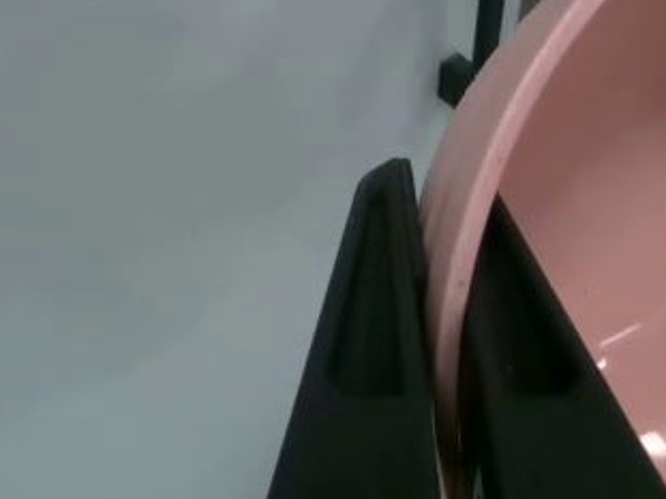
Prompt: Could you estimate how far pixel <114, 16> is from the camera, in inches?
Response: 7.1 in.

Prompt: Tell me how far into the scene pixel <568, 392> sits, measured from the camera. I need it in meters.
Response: 0.080 m.

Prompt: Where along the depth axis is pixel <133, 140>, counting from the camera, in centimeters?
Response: 21.0 cm.

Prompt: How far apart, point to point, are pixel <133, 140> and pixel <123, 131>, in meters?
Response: 0.005 m.

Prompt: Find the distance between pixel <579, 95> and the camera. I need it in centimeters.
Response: 13.6 cm.

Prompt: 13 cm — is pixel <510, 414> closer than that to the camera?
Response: Yes.

